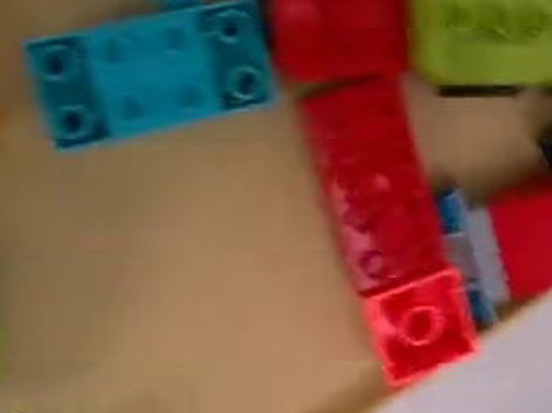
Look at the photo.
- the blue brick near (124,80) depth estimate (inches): 7
